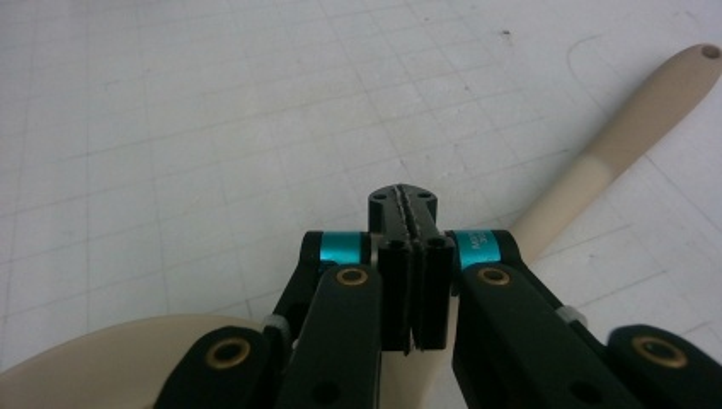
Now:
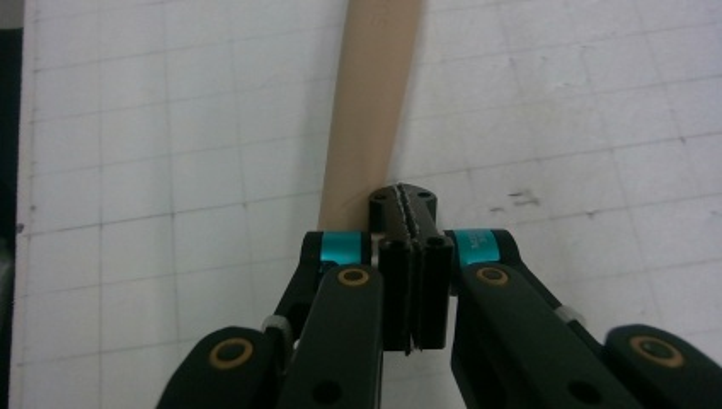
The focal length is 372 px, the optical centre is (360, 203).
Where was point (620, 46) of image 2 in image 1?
[482, 141]
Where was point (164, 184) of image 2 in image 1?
[81, 322]
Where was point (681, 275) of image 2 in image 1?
[586, 314]
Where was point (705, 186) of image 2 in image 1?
[578, 235]
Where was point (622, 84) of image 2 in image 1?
[492, 167]
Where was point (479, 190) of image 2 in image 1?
hidden
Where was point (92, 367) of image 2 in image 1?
out of view
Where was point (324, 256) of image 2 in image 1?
on the gripper
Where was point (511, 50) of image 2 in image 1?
[400, 154]
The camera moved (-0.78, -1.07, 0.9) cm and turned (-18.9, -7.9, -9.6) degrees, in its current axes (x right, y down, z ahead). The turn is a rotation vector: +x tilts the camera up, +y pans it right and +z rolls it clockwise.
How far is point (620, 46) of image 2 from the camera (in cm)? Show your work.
In image 1: (482, 141)
Lens distortion: small
Without the rotation = (482, 141) rotated by (18.9, 7.9, 9.6) degrees = (582, 25)
Shift in x = 582 - 620 = -38 px
Pixels from centre = 582 - 360 = 222 px
Depth = (focal length · move right - pixels from centre · move ahead) / shift = (372 · (-0.78) - 222 · 0.9) / (-38) = (-290.16 - 199.8) / (-38) = -489.96 / (-38) = 12.9 cm
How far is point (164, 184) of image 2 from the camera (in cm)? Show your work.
In image 1: (81, 322)
Lens distortion: small
Without the rotation = (81, 322) rotated by (18.9, 7.9, 9.6) degrees = (156, 153)
Shift in y = 153 - 184 = -31 px
Pixels from centre = 153 - 203 = -50 px
Depth = (focal length · move down - pixels from centre · move ahead) / shift = (372 · (-1.07) - (-50) · 0.9) / (-31) = (-398.04 - (-45)) / (-31) = -353.04 / (-31) = 11.4 cm
